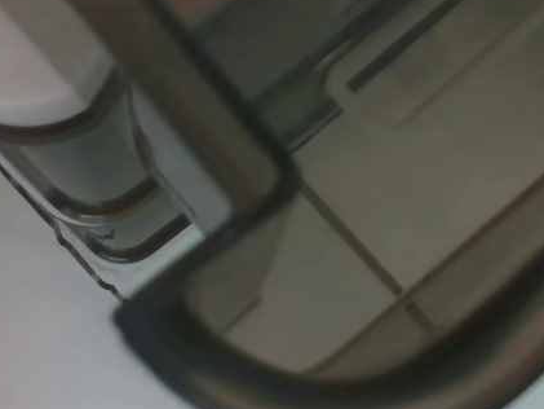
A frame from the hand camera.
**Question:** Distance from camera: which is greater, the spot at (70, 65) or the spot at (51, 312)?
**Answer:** The spot at (51, 312)

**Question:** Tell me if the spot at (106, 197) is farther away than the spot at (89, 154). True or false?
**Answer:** True

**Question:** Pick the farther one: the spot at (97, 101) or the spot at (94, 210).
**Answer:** The spot at (94, 210)

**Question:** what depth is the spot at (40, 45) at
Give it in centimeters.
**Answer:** 13.2 centimetres

